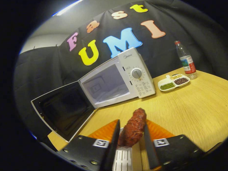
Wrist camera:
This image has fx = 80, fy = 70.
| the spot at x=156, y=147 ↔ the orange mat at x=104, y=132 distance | 0.072 meters |
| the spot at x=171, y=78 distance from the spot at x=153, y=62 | 0.328 meters |
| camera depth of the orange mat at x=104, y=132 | 0.094 meters |
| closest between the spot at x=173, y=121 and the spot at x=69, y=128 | the spot at x=173, y=121 |
